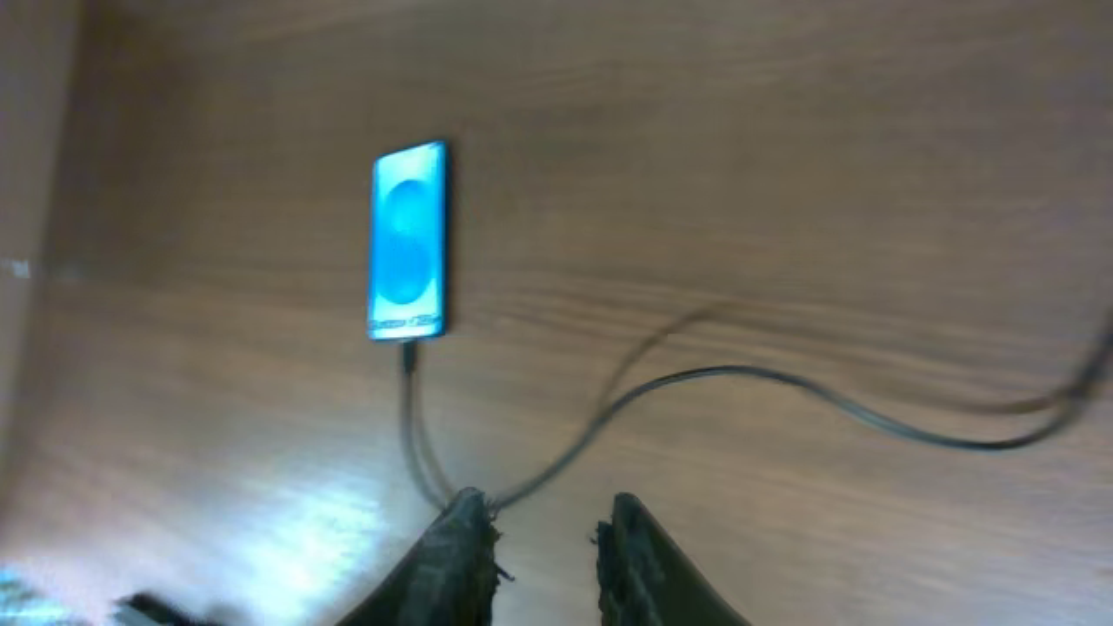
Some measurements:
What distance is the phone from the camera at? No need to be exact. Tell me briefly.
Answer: The phone has a depth from the camera of 449 mm.
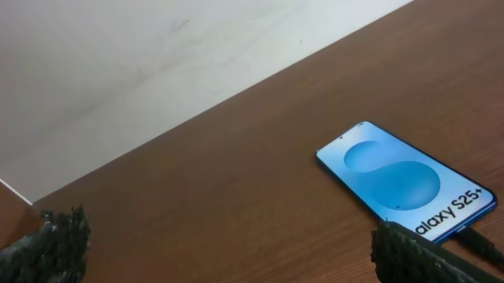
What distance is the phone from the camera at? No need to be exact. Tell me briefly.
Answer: The phone has a depth from the camera of 256 mm.
